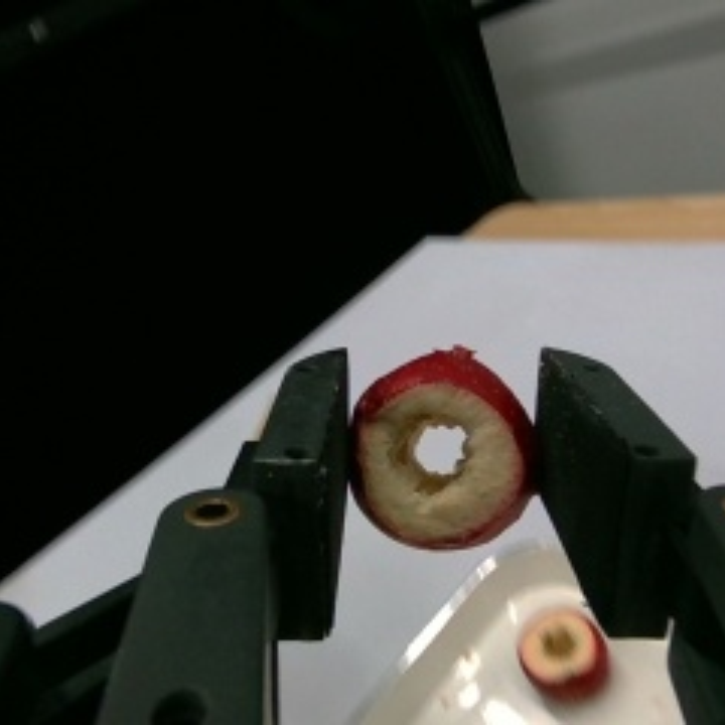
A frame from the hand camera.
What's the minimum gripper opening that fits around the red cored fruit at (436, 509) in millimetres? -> 23 mm
